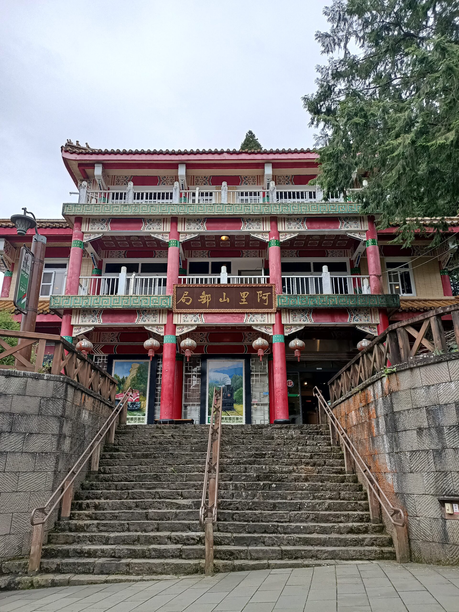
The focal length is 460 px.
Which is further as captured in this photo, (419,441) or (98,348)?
(98,348)

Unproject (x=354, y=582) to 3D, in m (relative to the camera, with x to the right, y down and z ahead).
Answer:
(1.42, 3.15, 5.23)

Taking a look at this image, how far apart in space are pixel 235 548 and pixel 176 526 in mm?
1112

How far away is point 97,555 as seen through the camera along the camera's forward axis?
6.41 meters

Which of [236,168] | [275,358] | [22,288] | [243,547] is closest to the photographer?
[243,547]

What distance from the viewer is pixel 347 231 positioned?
16391 mm

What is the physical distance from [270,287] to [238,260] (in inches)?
117

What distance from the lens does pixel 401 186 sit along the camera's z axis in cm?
902

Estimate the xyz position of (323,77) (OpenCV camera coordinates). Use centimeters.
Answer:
(227, -555, 1114)

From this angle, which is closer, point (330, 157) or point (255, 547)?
point (255, 547)

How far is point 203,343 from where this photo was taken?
56.3ft

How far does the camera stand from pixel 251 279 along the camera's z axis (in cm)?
1783

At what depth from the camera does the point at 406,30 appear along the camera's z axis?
1016cm

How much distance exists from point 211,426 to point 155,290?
349 inches

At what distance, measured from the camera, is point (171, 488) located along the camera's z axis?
8.20 metres

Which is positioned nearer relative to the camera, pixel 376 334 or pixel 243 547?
pixel 243 547

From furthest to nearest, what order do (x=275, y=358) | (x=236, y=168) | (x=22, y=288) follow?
(x=236, y=168) > (x=275, y=358) > (x=22, y=288)

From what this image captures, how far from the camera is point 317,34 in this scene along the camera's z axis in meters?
11.0

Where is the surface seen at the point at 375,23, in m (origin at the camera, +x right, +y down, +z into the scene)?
(3.29, -6.37, 10.32)

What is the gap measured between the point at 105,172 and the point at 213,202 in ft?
14.7

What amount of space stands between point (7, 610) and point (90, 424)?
14.1ft

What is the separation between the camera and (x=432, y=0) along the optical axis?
29.8 feet

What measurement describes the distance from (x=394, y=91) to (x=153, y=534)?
10.3 m
